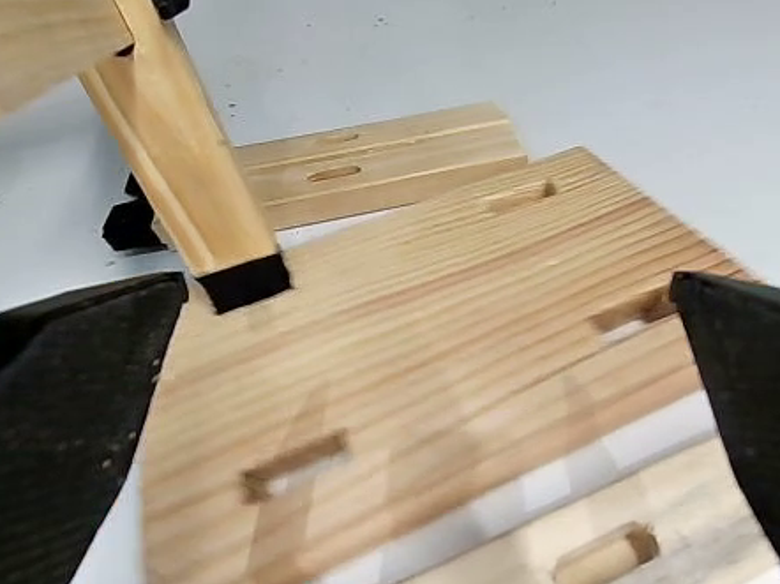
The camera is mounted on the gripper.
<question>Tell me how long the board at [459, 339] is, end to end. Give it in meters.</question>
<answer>0.227</answer>
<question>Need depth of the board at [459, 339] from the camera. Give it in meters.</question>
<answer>0.202</answer>
